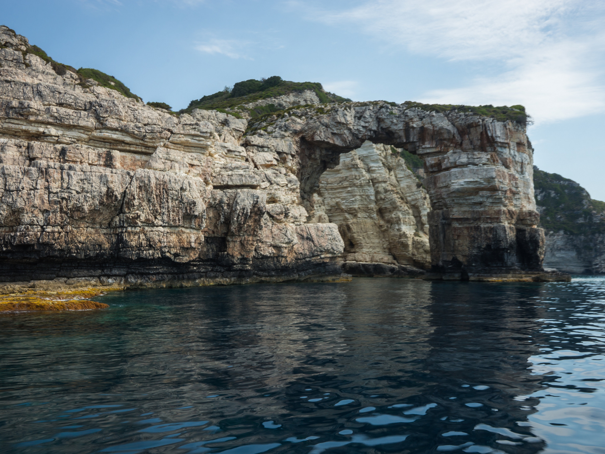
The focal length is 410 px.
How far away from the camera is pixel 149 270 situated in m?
33.2

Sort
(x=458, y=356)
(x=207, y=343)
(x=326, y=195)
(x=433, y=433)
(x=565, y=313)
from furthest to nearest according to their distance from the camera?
(x=326, y=195) → (x=565, y=313) → (x=207, y=343) → (x=458, y=356) → (x=433, y=433)

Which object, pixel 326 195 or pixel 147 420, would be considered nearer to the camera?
pixel 147 420

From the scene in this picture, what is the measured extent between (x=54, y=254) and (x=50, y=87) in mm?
13190

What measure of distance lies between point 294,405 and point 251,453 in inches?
63.7

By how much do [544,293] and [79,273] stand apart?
105ft

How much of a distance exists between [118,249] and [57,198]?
5209 millimetres

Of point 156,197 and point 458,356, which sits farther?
point 156,197

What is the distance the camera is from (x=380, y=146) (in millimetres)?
67403

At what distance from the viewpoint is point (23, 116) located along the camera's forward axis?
30.6 metres

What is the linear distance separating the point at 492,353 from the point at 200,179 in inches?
1216

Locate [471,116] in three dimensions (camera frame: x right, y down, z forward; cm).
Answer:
(1915, -1243, 4638)

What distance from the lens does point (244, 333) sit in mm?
12662

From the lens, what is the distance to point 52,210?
2788 cm

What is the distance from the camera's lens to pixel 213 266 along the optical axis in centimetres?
3738

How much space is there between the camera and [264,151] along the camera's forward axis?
44.3 m

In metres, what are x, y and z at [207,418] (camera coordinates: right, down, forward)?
(-1.28, 2.60, 5.65)

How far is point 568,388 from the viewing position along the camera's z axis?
680cm

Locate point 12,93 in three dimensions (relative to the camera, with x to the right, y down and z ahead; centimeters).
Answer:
(-2106, -973, 3065)

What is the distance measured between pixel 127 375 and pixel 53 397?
144 cm

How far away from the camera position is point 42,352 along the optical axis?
1015 cm

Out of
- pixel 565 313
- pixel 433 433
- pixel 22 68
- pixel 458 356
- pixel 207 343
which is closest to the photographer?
pixel 433 433

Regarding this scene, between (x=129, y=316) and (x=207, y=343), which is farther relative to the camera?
(x=129, y=316)
